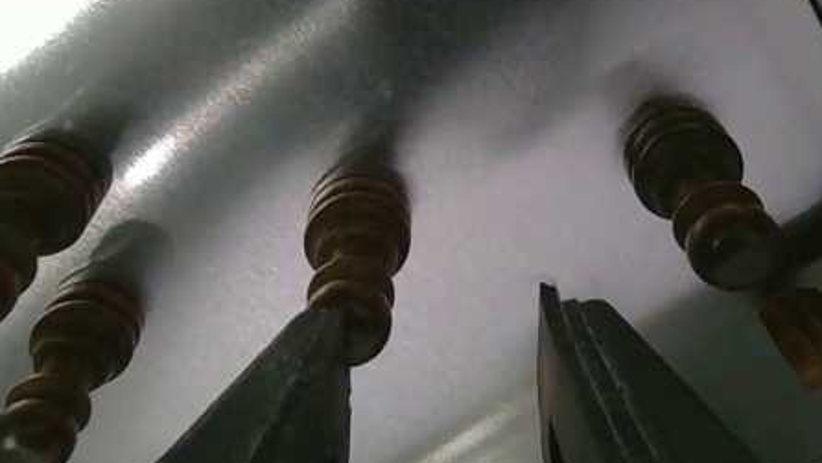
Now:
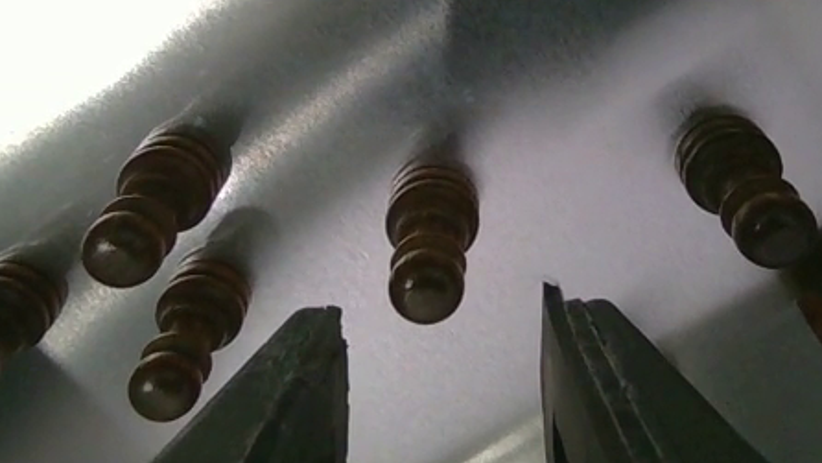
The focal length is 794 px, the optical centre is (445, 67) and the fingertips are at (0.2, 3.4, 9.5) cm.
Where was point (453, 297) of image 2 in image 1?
[379, 339]
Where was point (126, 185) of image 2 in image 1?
out of view
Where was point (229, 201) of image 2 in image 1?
[112, 215]
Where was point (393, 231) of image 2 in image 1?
[312, 253]
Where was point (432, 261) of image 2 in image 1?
[354, 293]
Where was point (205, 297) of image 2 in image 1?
[86, 328]
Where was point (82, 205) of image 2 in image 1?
out of view
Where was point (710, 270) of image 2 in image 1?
[662, 277]
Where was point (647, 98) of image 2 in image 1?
[592, 87]
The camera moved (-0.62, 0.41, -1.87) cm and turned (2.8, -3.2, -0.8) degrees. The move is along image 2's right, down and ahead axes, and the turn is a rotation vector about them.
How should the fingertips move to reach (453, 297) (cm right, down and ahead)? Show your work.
Same point in image 1: (379, 339)
Lens distortion: small
With the camera's turn undone = (379, 339) rotated by (-2.8, 3.2, 0.8) degrees = (419, 382)
Shift in y = 382 − 297 = 85 px
Pixels from centre = 382 − 67 = 315 px
Depth = (focal length × move down − pixels from centre × move ahead) / shift = (794 × 0.41 − 315 × (-1.87)) / 85 = (325.54 − (-589.05)) / 85 = 914.59 / 85 = 10.8 cm
Right of the camera = (x − centre x) × depth / focal length = (453 − 445) × 10.8 / 794 = 0.1 cm
Down from the camera = (y − centre y) × depth / focal length = (297 − 67) × 10.8 / 794 = 3.1 cm
From the fingertips = (right, down, depth) − fingertips = (0.1, 3.1, 10.8) − (0.2, 3.4, 9.5) = (-0.1, -0.3, 1.3) cm
Would closing now pinch that exact spot? maybe
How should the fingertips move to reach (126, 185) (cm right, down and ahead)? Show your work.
Same point in image 1: out of view, so can't triangulate
Depth by eye ≈ 12.7 cm
Right of the camera = (x − centre x) × depth / focal length = (126 − 445) × 12.7 / 794 = -5.1 cm
Down from the camera = (y − centre y) × depth / focal length = (185 − 67) × 12.7 / 794 = 1.9 cm
From the fingertips = (right, down, depth) − fingertips = (-5.1, 1.9, 12.7) − (0.2, 3.4, 9.5) = (-5.3, -1.5, 3.2) cm
Would closing now pinch that exact spot? no
